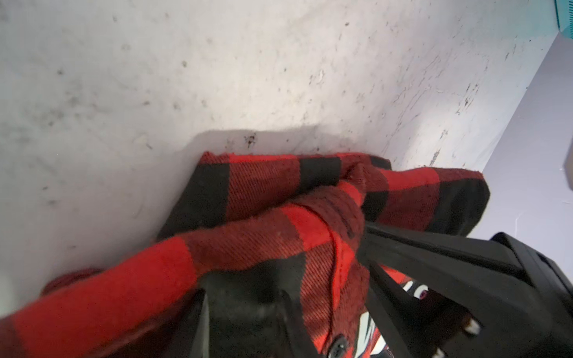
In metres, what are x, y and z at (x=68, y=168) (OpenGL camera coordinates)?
(-0.059, 0.002, -0.063)

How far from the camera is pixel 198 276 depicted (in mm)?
83

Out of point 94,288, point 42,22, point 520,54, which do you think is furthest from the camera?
point 520,54

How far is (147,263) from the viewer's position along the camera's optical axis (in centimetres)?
7.8

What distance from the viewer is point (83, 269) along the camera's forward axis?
0.078m

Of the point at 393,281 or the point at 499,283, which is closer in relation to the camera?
the point at 499,283

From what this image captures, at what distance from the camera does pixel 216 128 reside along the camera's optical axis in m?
0.091

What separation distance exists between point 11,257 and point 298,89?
10.9 cm

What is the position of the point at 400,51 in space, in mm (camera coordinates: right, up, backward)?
(64, 69, -159)

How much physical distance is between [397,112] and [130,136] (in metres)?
0.173

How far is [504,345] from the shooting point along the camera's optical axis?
0.124m

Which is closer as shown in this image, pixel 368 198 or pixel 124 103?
pixel 124 103

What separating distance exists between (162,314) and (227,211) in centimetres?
3.8

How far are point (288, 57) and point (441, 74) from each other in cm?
16.6

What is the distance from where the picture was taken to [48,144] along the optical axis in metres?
0.057

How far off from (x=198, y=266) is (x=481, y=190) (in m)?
0.210

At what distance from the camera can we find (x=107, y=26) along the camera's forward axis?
55 mm

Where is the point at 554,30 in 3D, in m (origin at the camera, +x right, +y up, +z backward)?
(0.396, 0.212, -0.448)

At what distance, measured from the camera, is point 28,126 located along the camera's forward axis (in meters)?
0.053

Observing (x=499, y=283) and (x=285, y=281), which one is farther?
(x=499, y=283)

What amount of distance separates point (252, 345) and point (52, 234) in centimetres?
7.4

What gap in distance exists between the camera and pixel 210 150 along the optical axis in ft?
0.308

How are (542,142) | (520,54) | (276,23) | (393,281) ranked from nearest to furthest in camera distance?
(276,23) → (393,281) → (520,54) → (542,142)
